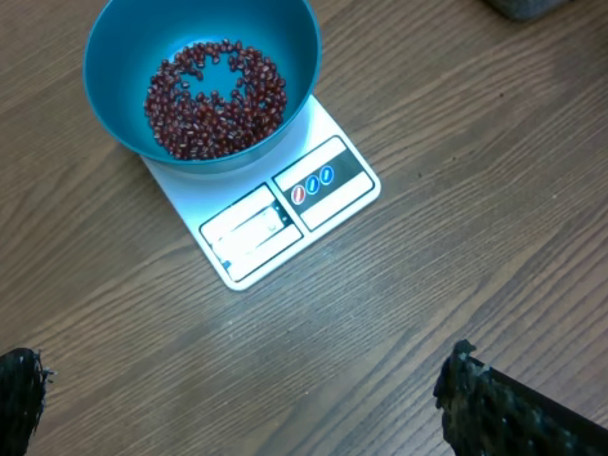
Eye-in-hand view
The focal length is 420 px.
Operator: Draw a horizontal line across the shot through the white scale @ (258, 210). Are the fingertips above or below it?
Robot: Below
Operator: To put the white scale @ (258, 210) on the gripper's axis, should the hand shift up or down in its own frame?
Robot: Down
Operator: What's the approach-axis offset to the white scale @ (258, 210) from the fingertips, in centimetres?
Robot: 24.5 cm
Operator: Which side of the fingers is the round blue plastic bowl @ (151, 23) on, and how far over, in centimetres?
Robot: Left by 7.8 cm
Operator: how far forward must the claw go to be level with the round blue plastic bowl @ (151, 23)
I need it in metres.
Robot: 0.306 m
